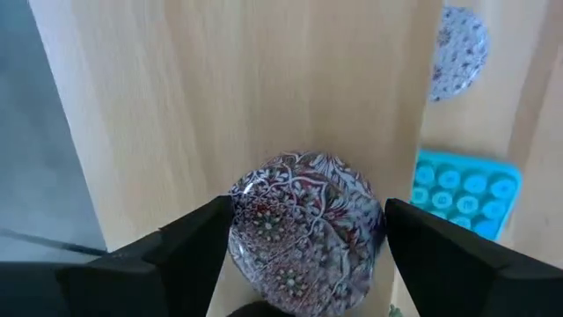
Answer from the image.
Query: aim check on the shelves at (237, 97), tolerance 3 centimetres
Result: no
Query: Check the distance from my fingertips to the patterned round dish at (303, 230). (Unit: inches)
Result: 0.5
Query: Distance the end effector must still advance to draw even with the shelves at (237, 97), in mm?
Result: 36
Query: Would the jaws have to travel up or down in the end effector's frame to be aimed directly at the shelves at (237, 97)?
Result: up
